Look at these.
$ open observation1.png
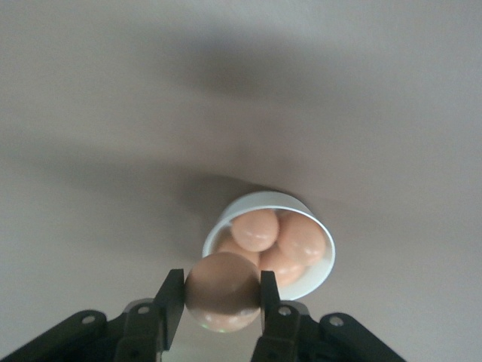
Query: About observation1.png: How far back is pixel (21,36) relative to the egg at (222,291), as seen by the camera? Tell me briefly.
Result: Around 8.1 cm deeper.
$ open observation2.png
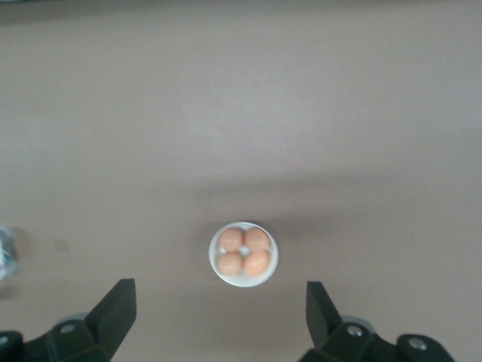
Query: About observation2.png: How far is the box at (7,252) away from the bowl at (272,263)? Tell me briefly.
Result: roughly 52.3 cm
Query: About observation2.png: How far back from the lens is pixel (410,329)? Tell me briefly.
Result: 56.8 cm from the camera.
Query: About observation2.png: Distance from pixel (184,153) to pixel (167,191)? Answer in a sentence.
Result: I'd say 7.9 cm.
